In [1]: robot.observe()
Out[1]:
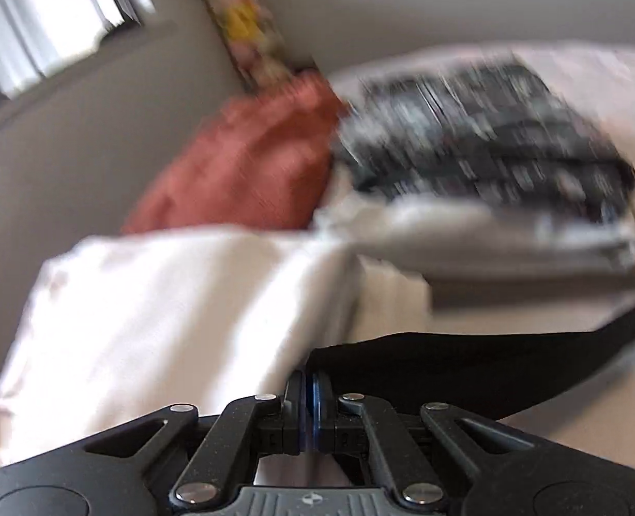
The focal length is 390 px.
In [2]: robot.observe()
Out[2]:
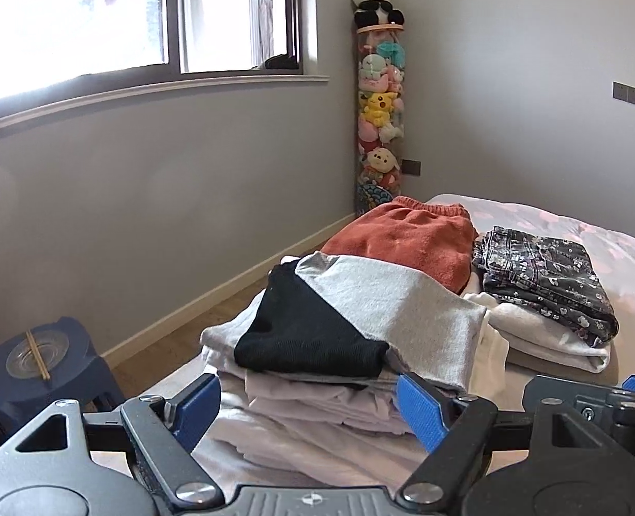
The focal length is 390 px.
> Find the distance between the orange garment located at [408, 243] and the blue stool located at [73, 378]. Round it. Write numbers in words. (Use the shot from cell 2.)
Twenty-four inches
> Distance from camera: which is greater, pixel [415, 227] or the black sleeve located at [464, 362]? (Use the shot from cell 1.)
Pixel [415, 227]
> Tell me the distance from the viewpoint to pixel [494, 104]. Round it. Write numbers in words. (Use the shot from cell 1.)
Twelve inches
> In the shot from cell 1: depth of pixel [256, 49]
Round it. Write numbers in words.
Sixty-six inches
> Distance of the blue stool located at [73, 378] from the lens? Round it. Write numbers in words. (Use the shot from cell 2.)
Twenty-one inches
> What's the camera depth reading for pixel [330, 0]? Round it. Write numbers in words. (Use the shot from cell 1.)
Sixty-one inches
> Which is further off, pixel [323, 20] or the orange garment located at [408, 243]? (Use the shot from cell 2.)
Pixel [323, 20]
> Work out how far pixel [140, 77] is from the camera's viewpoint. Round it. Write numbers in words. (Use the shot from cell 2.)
Forty-five inches
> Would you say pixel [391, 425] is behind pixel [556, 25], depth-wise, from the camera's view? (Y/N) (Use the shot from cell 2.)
N
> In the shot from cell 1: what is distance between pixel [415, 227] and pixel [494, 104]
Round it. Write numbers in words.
Six inches
